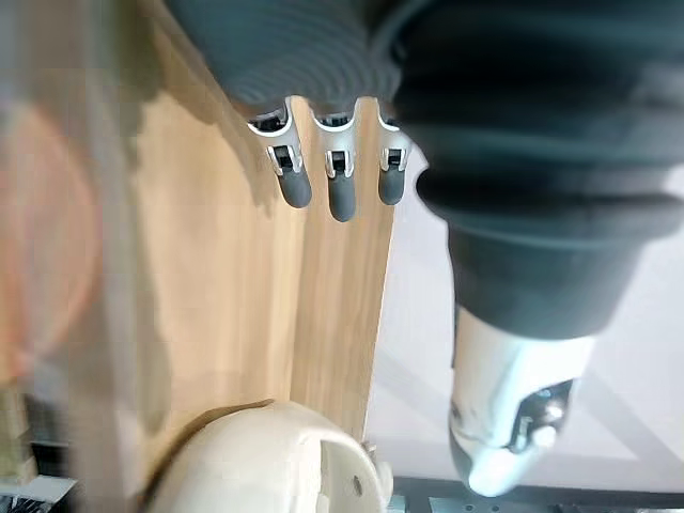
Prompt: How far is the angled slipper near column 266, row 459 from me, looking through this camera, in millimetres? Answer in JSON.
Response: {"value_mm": 101}

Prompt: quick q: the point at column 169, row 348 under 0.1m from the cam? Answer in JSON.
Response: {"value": true}

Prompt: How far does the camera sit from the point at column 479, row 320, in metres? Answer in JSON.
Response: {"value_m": 0.06}

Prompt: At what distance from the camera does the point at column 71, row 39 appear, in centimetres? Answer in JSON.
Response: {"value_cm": 5}

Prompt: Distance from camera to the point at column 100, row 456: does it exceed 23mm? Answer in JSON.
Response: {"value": true}

